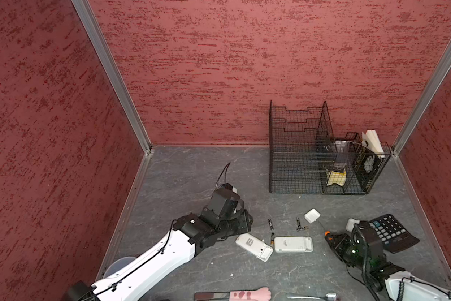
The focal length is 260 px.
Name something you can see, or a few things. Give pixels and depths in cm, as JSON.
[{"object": "black wire basket", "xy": [306, 157], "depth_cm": 120.5}, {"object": "metal spoon", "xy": [333, 298], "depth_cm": 79.4}, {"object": "white papers in basket", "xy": [369, 139], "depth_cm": 99.8}, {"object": "pink cat paw knife", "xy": [262, 296], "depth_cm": 79.6}]
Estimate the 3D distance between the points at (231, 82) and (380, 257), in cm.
78.0
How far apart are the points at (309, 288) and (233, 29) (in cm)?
87.6
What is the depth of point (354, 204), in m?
1.048
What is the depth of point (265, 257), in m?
0.892
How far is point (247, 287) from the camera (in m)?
0.837
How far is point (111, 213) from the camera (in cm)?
99.0
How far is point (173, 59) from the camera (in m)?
0.945
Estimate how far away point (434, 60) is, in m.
0.951
